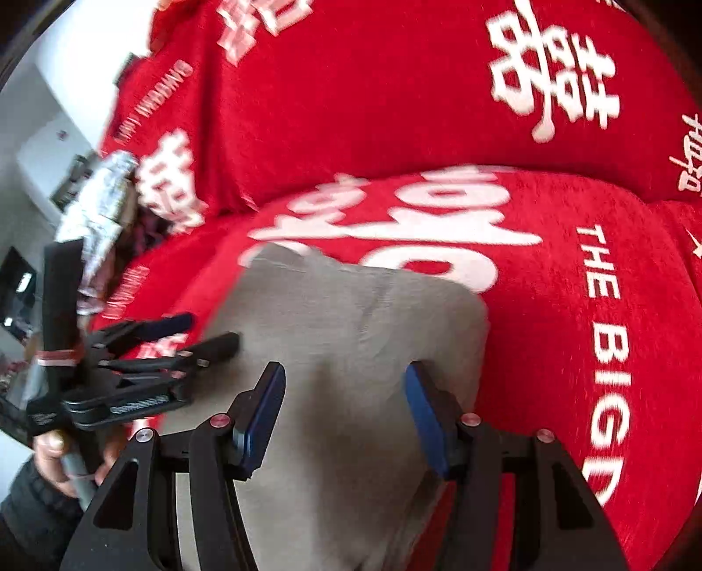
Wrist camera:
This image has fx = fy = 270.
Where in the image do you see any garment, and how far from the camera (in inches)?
(342,352), 6 in
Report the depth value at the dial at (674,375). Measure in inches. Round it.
Dial not visible
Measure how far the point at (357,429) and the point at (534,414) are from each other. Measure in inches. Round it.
4
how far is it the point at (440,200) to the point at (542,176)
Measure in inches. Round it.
6
